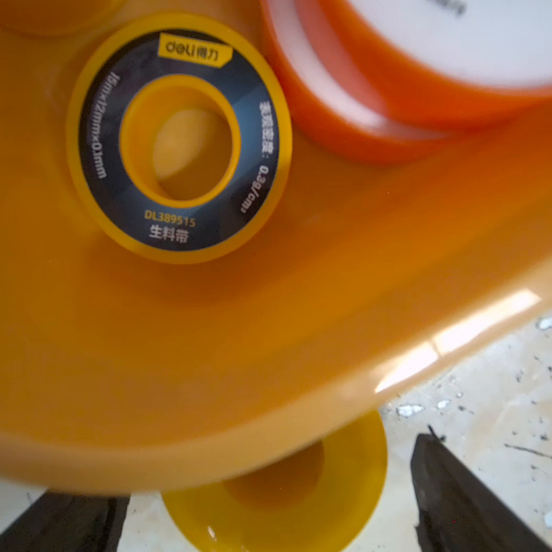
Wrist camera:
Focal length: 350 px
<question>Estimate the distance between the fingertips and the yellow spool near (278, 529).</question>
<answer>15 mm</answer>
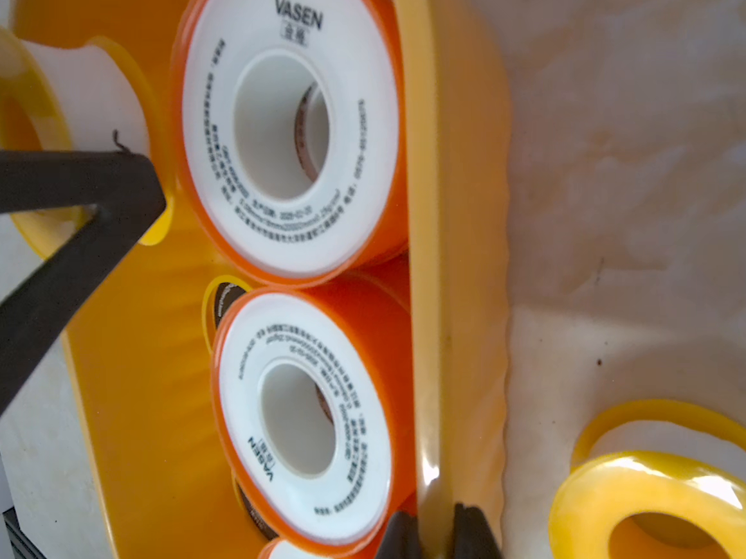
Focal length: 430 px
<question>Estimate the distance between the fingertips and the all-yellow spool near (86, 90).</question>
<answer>143 mm</answer>
